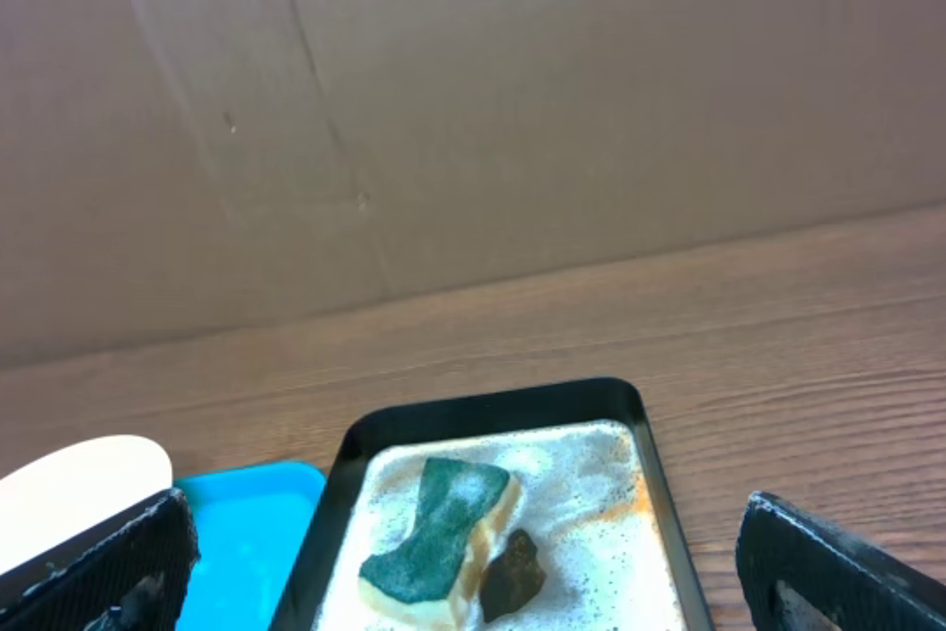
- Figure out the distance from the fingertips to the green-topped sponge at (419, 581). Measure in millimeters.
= 192
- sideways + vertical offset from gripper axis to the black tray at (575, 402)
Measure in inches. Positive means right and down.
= (2.8, 5.2)
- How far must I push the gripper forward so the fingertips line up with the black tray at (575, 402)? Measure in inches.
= 9.3
